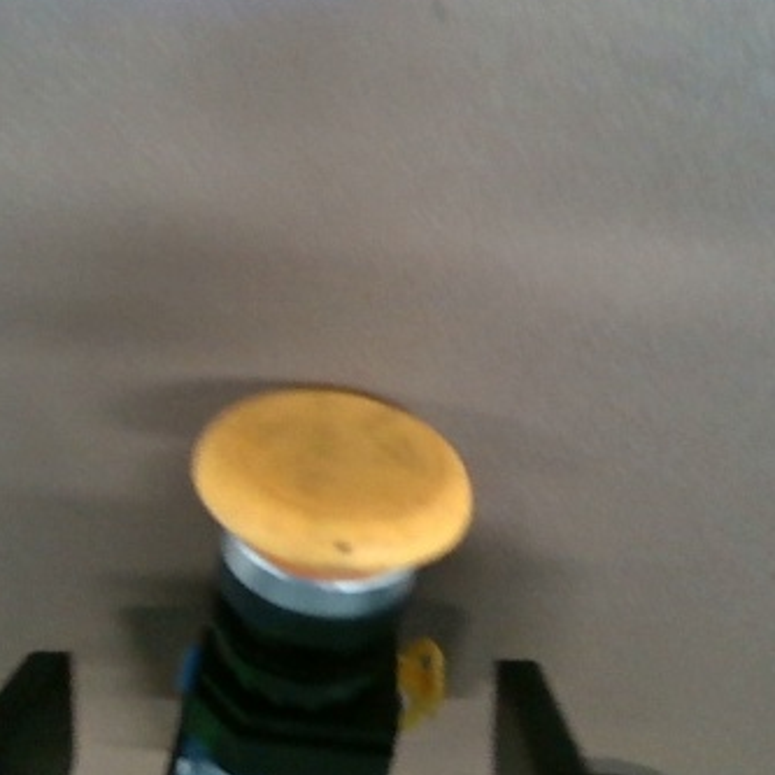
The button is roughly 3.9 cm across.
